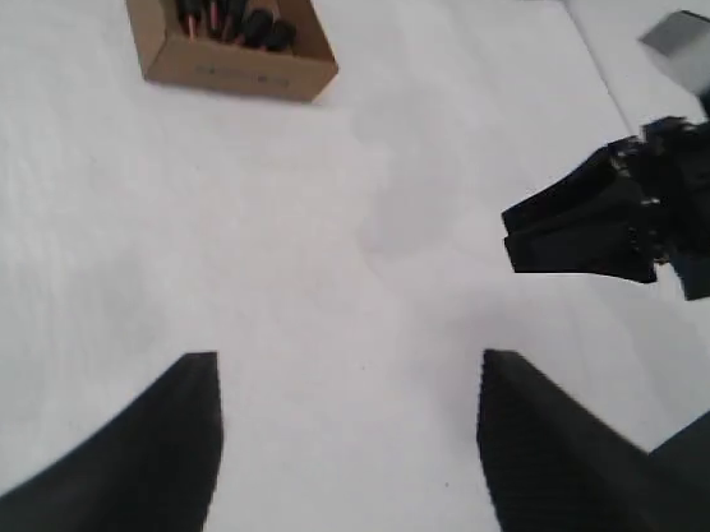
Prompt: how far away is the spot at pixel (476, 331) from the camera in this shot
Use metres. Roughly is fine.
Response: 0.53 m

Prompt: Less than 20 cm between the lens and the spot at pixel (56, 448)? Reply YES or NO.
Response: NO

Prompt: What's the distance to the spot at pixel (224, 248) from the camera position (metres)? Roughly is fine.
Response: 0.42 m

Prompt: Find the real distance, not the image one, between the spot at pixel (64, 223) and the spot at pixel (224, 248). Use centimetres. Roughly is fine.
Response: 10 cm

